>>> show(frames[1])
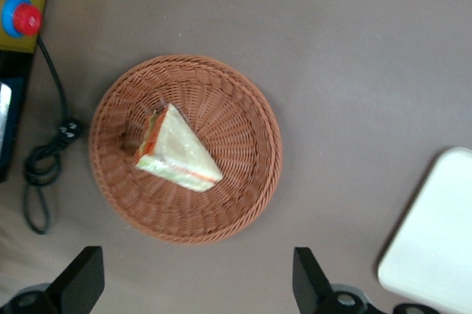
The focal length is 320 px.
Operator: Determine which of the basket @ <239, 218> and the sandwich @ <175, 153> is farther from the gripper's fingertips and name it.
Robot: the basket
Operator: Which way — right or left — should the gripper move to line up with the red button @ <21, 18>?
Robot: left
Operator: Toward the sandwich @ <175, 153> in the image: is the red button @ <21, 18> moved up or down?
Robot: down
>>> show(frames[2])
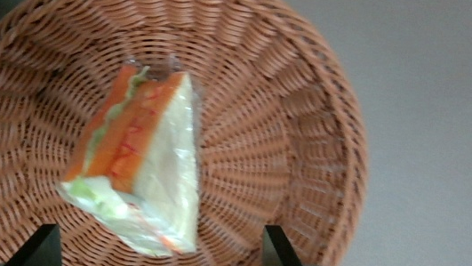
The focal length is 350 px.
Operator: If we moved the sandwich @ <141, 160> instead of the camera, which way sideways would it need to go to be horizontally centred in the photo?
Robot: right
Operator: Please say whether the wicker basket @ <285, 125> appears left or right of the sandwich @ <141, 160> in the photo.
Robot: right
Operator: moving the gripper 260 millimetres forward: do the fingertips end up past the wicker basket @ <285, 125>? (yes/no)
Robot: yes
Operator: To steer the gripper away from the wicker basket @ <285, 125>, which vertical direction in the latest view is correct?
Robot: down
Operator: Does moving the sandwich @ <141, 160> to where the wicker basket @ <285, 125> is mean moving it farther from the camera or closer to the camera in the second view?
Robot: farther
